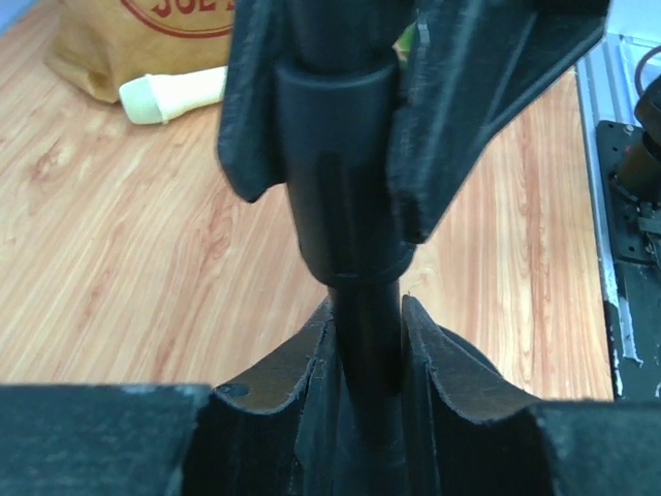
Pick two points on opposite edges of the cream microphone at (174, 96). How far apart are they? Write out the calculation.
Physical size ≈ 4.0 cm
Opposite edges: (172, 76), (176, 116)
Size in pixels = sqrt((176 - 172)^2 + (116 - 76)^2) = 40 px
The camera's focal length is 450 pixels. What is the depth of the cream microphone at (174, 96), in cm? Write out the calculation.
Distance = focal length * physical size / size in pixels = 450 * 4.0 / 40 = 45.0 cm
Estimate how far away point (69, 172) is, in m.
0.43
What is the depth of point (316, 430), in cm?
8.6
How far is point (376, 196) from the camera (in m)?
0.07
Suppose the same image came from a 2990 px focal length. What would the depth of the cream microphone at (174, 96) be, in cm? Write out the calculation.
Distance = focal length * physical size / size in pixels = 2990 * 4.0 / 40 = 299.0 cm
